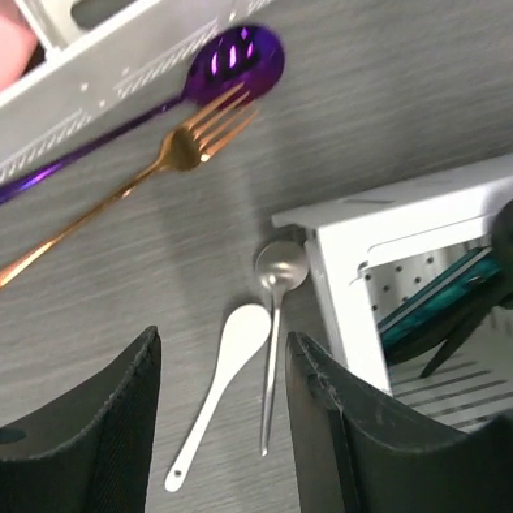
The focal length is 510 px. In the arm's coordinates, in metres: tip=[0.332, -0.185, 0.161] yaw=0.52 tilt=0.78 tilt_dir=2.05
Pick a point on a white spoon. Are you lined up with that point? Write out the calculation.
White spoon: at (245, 332)
Spot straight below the gripper: (220, 285)
Offset right in the image ≈ 0.014 m
Offset up in the image ≈ -0.025 m
Image right, in the arm's axes = (cos(yaw), sin(yaw)) = (cos(0.52), sin(0.52)) = (0.868, 0.497)
Image up, in the arm's axes = (-sin(yaw), cos(yaw)) = (-0.497, 0.868)
Move = offset right × image right + offset up × image up = 0.014 × (0.868, 0.497) + (-0.025) × (-0.497, 0.868) = (0.025, -0.015) m
Target = tip + move = (0.332, -0.185) + (0.025, -0.015) = (0.357, -0.200) m
Length of the move = √(0.025² + (-0.015)²) = 0.029 m
Lined up (within 0.02 m)? 0.029 ≥ 0.02, so no
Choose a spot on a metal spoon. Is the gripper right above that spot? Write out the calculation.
Metal spoon: at (283, 267)
Spot straight below the gripper: (220, 285)
Offset right in the image ≈ 0.035 m
Offset up in the image ≈ 0.011 m
Image right, in the arm's axes = (cos(yaw), sin(yaw)) = (cos(0.52), sin(0.52)) = (0.868, 0.497)
Image up, in the arm's axes = (-sin(yaw), cos(yaw)) = (-0.497, 0.868)
Move = offset right × image right + offset up × image up = 0.035 × (0.868, 0.497) + 0.011 × (-0.497, 0.868) = (0.025, 0.027) m
Target = tip + move = (0.332, -0.185) + (0.025, 0.027) = (0.357, -0.158) m
Length of the move = √(0.025² + 0.027²) = 0.037 m
Lined up (within 0.02 m)? 0.037 ≥ 0.02, so no
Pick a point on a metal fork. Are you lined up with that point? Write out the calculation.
Metal fork: at (190, 145)
Spot straight below the gripper: (220, 285)
Offset right in the image ≈ -0.015 m
Offset up in the image ≈ 0.078 m
Image right, in the arm's axes = (cos(yaw), sin(yaw)) = (cos(0.52), sin(0.52)) = (0.868, 0.497)
Image up, in the arm's axes = (-sin(yaw), cos(yaw)) = (-0.497, 0.868)
Move = offset right × image right + offset up × image up = -0.015 × (0.868, 0.497) + 0.078 × (-0.497, 0.868) = (-0.052, 0.060) m
Target = tip + move = (0.332, -0.185) + (-0.052, 0.060) = (0.280, -0.125) m
Length of the move = √((-0.052)² + 0.060²) = 0.079 m
Lined up (within 0.02 m)? 0.079 ≥ 0.02, so no
